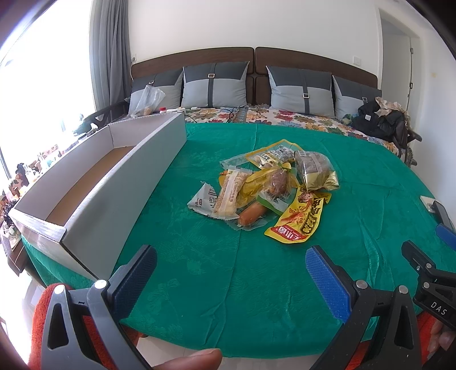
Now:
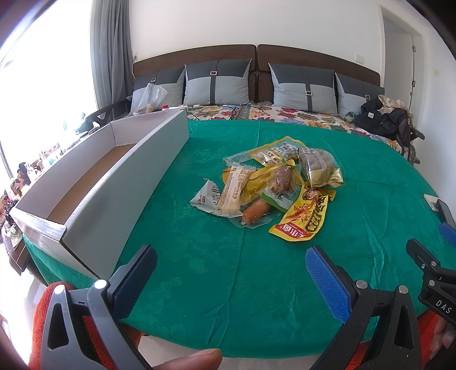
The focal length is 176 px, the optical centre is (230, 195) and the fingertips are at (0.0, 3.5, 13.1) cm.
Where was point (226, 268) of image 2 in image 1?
[222, 269]
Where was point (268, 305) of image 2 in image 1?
[264, 305]
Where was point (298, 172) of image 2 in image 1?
[294, 175]
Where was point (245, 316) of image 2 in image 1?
[241, 317]
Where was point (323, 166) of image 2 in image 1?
[319, 170]
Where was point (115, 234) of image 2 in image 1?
[114, 235]
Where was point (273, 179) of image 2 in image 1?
[269, 182]
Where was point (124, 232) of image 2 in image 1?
[122, 234]
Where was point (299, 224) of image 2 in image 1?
[295, 226]
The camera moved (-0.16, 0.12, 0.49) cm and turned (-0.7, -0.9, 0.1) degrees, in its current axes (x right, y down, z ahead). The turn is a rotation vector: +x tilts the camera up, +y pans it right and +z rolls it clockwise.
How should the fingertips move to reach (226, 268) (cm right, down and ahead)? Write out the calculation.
Same point in image 1: (222, 269)
Lens distortion: small
With the camera's turn undone = (222, 269) rotated by (0.7, 0.9, -0.1) degrees = (225, 266)
Disparity in y = 266 − 268 = -2 px, too small to triangulate
Estimated depth ≈ 20.5 cm
Right of the camera ≈ -0.5 cm
Down from the camera ≈ 9.0 cm
From the fingertips = (right, down, depth) − fingertips = (-0.5, 9.0, 20.5) − (0.0, 3.5, 13.1) = (-0.5, 5.5, 7.4) cm
Would closing now pinch that exact spot? no
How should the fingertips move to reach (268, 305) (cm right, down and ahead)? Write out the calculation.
Same point in image 1: (264, 305)
Lens distortion: too large to triangulate
Estimated depth ≈ 16.5 cm
Right of the camera ≈ 4.3 cm
Down from the camera ≈ 12.3 cm
From the fingertips = (right, down, depth) − fingertips = (4.3, 12.3, 16.5) − (0.0, 3.5, 13.1) = (4.3, 8.8, 3.4) cm
Would closing now pinch that exact spot? no
